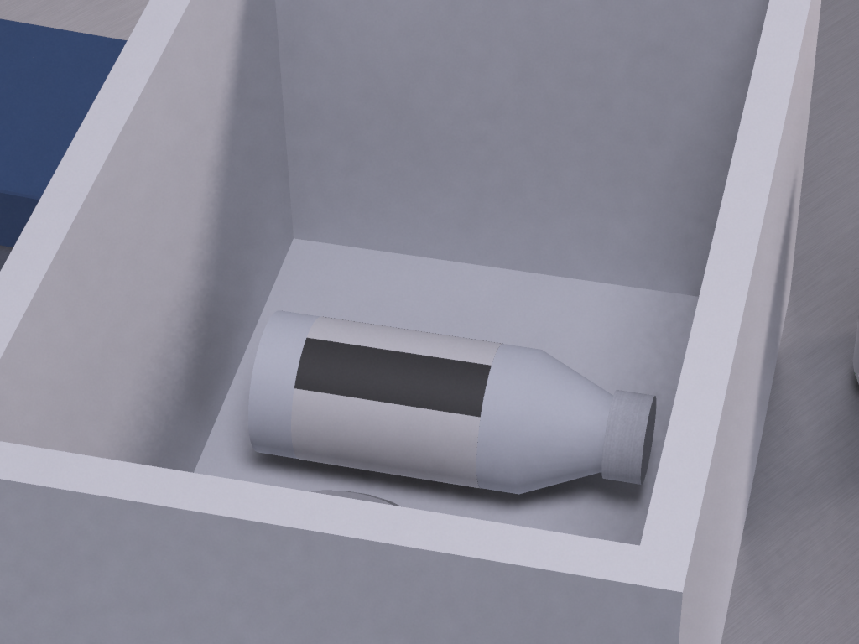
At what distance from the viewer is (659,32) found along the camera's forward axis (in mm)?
829

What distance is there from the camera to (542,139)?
0.872m

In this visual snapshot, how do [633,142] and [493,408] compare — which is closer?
[493,408]

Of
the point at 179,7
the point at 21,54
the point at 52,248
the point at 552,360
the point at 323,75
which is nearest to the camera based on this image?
the point at 52,248

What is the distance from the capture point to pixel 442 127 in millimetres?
879

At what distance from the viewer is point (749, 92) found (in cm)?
72.2

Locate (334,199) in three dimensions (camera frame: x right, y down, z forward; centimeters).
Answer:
(-3.5, -4.6, 91.5)

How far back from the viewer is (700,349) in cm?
64.2

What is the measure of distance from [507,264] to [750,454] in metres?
0.155

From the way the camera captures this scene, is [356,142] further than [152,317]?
Yes

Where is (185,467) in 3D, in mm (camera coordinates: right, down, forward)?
(-83, 49, 834)

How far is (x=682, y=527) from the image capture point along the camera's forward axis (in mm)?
596

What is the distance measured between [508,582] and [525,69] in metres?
0.300

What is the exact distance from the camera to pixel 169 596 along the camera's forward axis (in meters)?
0.629

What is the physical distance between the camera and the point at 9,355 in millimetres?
652

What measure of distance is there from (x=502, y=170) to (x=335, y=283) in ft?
0.258

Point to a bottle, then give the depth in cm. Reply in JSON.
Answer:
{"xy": [439, 407], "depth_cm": 80.5}
